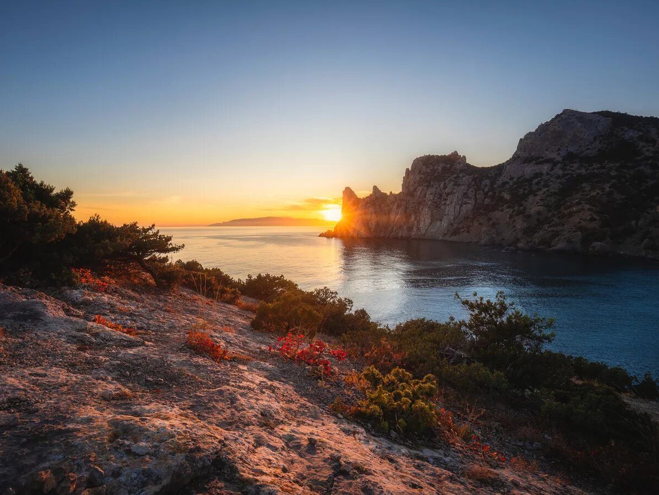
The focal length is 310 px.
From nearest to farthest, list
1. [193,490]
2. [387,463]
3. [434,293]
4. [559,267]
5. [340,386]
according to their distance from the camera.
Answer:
1. [193,490]
2. [387,463]
3. [340,386]
4. [434,293]
5. [559,267]

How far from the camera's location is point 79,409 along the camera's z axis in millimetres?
3491

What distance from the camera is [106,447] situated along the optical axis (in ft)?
9.31

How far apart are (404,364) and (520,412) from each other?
3533 millimetres

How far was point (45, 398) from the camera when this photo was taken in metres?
3.62

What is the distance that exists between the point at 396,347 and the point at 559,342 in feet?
55.5

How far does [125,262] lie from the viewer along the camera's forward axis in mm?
12369

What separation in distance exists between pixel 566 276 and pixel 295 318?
1876 inches

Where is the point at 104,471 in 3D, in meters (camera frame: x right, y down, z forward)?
(-1.96, 1.94, 2.61)

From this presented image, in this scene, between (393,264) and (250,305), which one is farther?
(393,264)

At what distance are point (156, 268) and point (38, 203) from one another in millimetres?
4533

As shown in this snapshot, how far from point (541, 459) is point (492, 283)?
39.1 meters

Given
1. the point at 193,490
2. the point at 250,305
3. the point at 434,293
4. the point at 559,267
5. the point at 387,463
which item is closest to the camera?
the point at 193,490

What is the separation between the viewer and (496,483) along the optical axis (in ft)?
15.7

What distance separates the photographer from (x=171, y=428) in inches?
132

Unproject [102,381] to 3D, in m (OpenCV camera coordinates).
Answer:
(-3.42, 2.01, 4.50)

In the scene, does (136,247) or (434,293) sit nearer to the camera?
(136,247)

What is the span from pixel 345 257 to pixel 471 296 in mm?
39788

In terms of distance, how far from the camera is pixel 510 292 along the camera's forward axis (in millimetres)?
38324

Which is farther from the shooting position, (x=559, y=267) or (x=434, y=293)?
(x=559, y=267)

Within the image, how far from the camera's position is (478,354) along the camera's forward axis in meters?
13.5

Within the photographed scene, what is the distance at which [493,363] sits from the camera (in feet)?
42.8

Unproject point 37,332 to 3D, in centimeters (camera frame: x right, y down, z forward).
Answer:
(-548, 160, 553)
